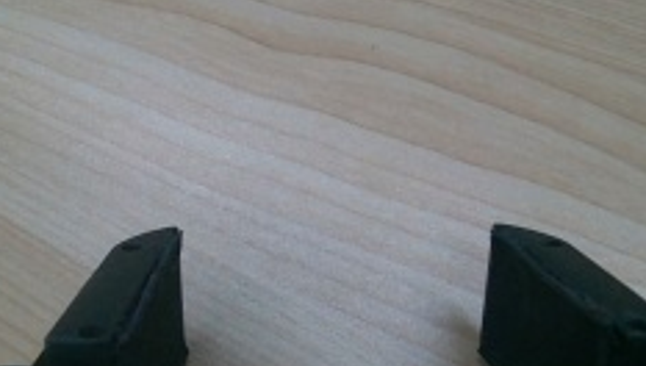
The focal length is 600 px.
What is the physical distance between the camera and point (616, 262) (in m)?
0.124

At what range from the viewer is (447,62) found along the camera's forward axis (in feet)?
0.506

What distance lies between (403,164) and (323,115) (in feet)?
0.074

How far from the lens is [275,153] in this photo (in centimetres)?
13.5

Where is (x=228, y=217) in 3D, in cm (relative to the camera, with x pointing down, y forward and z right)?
(0.7, 12.4, -2.0)

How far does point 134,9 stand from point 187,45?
2.0cm

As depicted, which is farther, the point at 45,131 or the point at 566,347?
the point at 45,131

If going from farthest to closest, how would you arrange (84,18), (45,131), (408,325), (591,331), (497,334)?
(84,18) → (45,131) → (408,325) → (497,334) → (591,331)

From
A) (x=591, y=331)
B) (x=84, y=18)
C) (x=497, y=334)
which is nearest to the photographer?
(x=591, y=331)

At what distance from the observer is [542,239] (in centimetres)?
8.9

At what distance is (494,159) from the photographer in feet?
0.451

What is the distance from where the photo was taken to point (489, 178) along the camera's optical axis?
13.4 cm

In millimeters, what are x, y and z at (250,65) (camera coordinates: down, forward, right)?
(-29, 150, -18)

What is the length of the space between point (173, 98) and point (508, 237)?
0.285 feet

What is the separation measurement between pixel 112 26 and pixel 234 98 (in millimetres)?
41

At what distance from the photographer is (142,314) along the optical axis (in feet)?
0.226

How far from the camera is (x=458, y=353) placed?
110mm

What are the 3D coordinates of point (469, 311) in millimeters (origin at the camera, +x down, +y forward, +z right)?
(25, 115, 28)

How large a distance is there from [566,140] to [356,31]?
0.190ft

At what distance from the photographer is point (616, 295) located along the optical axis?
0.238ft

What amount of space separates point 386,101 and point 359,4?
0.115 ft

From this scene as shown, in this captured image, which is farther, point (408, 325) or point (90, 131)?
point (90, 131)

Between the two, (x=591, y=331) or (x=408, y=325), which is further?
(x=408, y=325)
